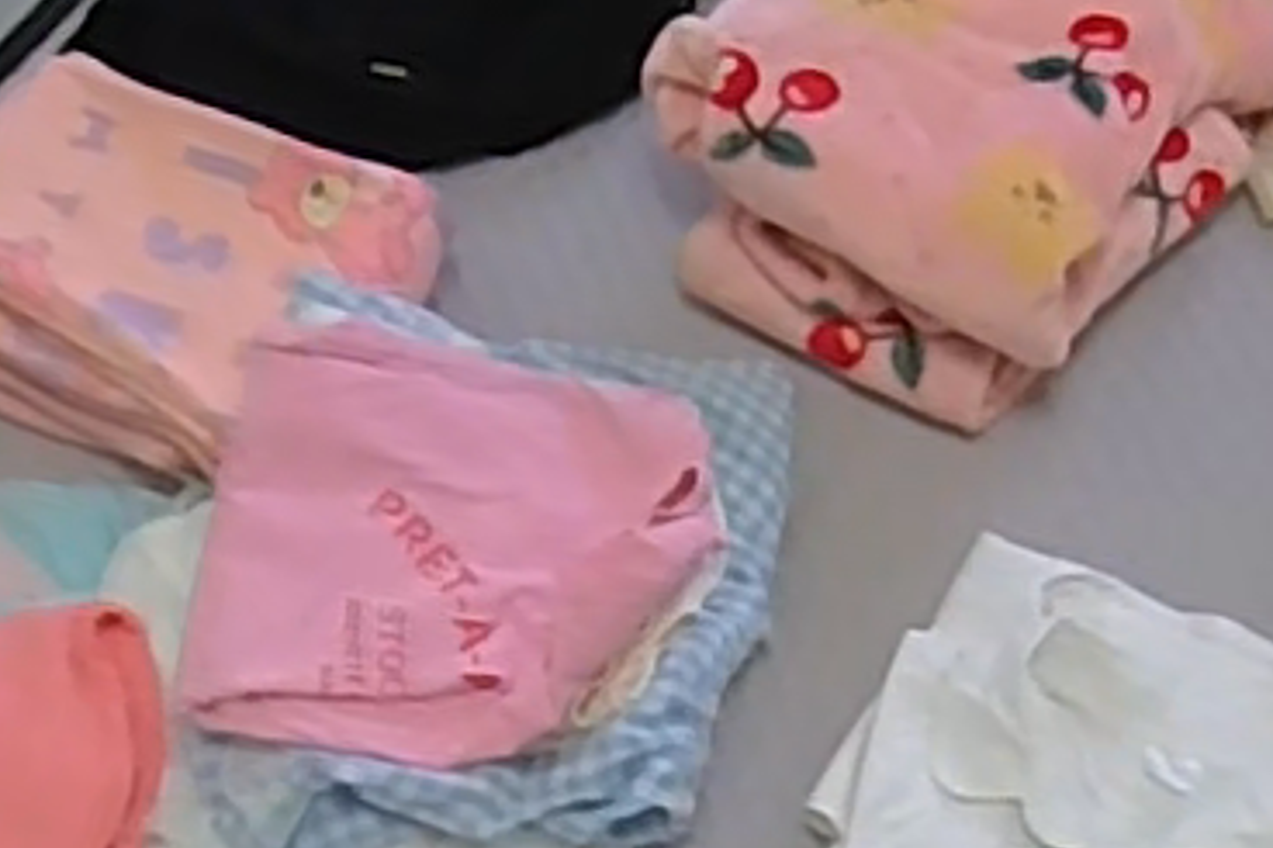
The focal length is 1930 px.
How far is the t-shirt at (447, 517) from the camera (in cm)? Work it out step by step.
Endpoints: (203, 544), (722, 544)
Actual span ≈ 24.6 cm
Span in pixels = 722 - 203 = 519 px
Distance from the camera = focal length · actual span / span in pixels = 1930 · 24.6 / 519 = 91.5 cm
